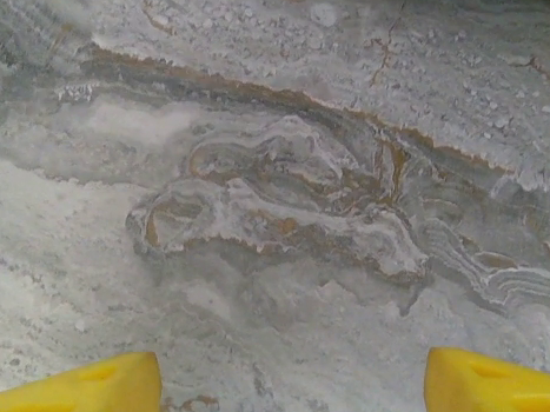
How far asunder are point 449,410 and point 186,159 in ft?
0.371

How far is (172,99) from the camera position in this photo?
0.163m

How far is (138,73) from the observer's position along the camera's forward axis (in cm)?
16.3

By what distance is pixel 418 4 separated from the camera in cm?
18.6

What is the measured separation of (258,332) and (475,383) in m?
0.091

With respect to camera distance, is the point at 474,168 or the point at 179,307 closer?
the point at 179,307

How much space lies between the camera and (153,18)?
0.167 metres

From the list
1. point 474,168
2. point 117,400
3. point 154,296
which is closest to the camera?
point 117,400

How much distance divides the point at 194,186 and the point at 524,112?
13.5 centimetres

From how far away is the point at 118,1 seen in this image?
0.545 ft

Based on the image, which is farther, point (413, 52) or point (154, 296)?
point (413, 52)

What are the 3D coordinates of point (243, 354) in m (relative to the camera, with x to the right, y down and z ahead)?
(-0.010, 0.049, 0.152)

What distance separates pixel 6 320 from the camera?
143 mm

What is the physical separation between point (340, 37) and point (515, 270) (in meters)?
0.111

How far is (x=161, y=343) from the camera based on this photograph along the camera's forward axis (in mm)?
149

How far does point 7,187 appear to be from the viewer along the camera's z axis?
0.491 feet

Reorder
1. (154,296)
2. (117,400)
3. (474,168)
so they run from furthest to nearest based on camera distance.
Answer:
(474,168) > (154,296) > (117,400)

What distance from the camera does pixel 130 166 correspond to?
0.157 metres

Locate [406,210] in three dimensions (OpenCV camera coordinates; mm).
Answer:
(49, 1, 170)

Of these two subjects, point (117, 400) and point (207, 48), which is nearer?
point (117, 400)

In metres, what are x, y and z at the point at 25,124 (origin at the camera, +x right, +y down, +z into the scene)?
(-0.083, -0.027, 0.154)

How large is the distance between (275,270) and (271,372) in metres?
0.033

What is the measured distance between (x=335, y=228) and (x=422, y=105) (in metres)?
0.061
